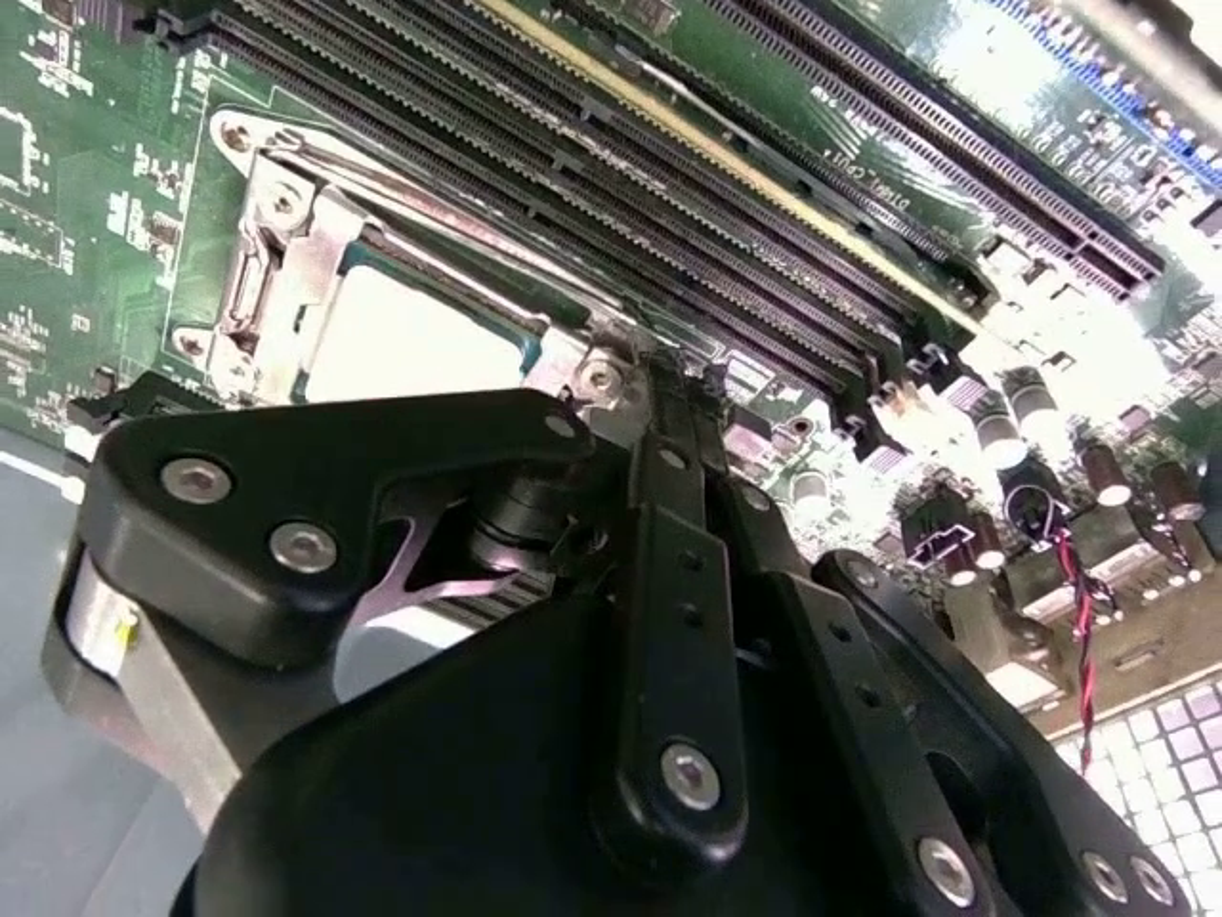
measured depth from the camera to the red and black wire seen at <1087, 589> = 167 millimetres
